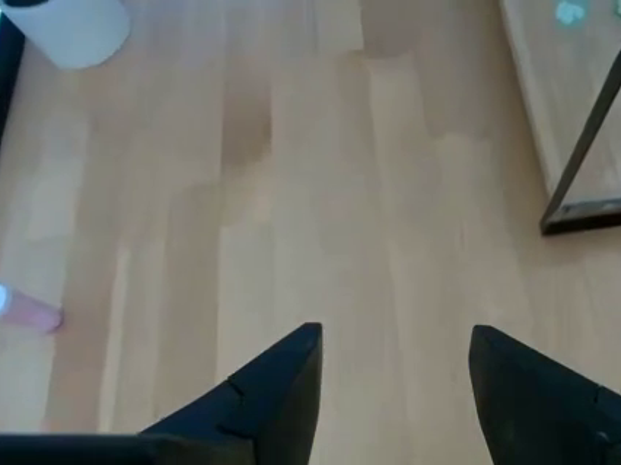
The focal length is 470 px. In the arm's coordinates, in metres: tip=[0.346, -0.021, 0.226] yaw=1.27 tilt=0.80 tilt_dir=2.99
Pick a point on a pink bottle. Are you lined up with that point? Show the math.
Pink bottle: pixel (13, 308)
Spot straight below the gripper: (423, 441)
Error right in the image ≈ -0.296 m
Error up in the image ≈ 0.091 m
Image right, in the arm's axes = (cos(yaw), sin(yaw)) = (cos(1.27), sin(1.27)) = (0.296, 0.955)
Image up, in the arm's axes = (-sin(yaw), cos(yaw)) = (-0.955, 0.296)
Move = error right · image right + error up · image up = -0.296 · (0.296, 0.955) + 0.091 · (-0.955, 0.296) = (-0.175, -0.256) m
New position = tip + move = (0.346, -0.021) + (-0.175, -0.256) = (0.171, -0.277) m
Distance to move = √((-0.175)² + (-0.256)²) = 0.310 m
Lined up (within 0.02 m)? 0.310 ≥ 0.02, so no
